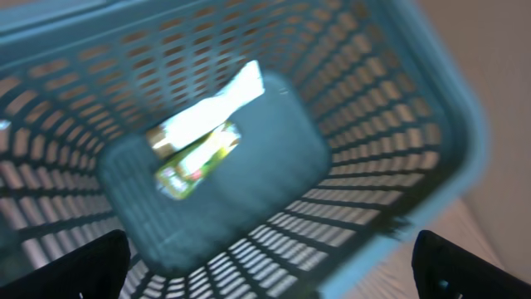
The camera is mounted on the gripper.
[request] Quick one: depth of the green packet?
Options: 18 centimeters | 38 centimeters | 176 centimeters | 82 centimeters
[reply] 38 centimeters
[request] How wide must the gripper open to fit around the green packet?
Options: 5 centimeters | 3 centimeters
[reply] 5 centimeters
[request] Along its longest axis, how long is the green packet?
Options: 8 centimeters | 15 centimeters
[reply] 15 centimeters
